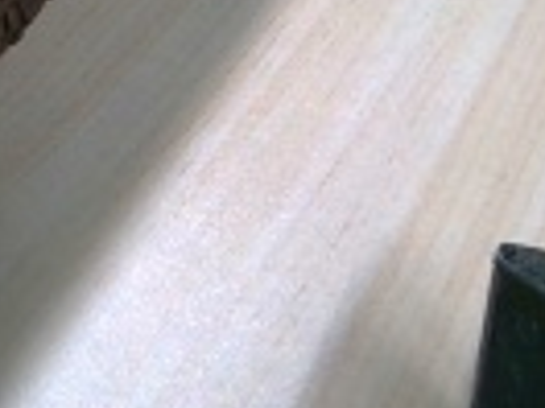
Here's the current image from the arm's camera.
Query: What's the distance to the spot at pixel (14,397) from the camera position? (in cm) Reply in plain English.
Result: The estimated depth of the spot at pixel (14,397) from the camera is 9.9 cm.
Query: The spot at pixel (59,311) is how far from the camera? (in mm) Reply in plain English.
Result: From the viewpoint of this photo, the spot at pixel (59,311) is 106 mm away.
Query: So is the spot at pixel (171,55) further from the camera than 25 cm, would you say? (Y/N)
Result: N.
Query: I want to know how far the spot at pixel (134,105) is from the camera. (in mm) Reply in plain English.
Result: The spot at pixel (134,105) lies at roughly 123 mm from the camera.
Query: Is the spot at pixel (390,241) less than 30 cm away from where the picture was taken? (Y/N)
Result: Y.
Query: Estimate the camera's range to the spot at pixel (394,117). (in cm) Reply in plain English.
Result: The estimated depth of the spot at pixel (394,117) from the camera is 13.0 cm.
